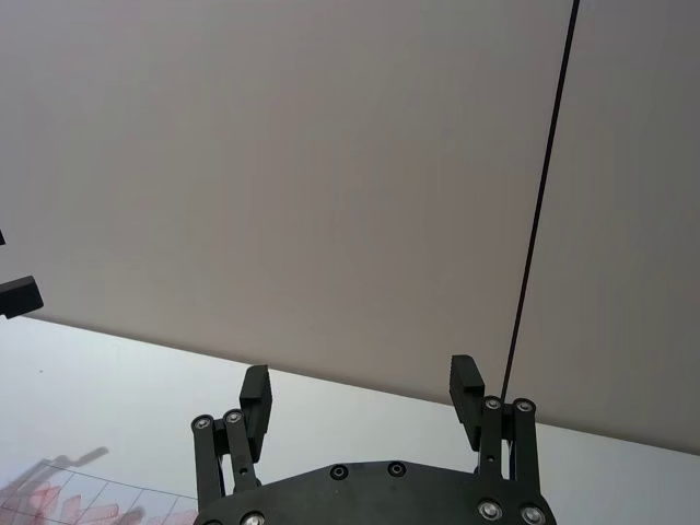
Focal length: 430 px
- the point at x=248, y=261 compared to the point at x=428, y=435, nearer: the point at x=428, y=435
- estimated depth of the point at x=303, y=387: 45.6 cm
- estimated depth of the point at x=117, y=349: 48.5 cm
